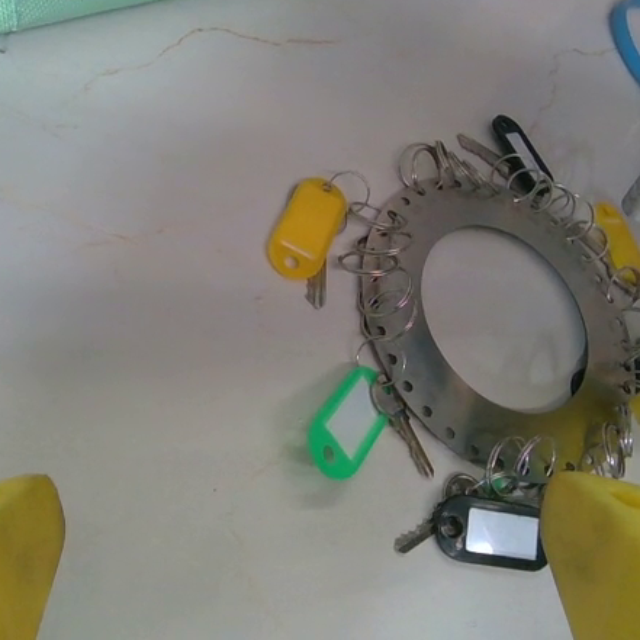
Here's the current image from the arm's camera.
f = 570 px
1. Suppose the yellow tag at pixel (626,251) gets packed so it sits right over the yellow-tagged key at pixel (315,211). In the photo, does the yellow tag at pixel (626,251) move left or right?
Left.
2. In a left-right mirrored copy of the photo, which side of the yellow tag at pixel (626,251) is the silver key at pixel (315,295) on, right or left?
Right.
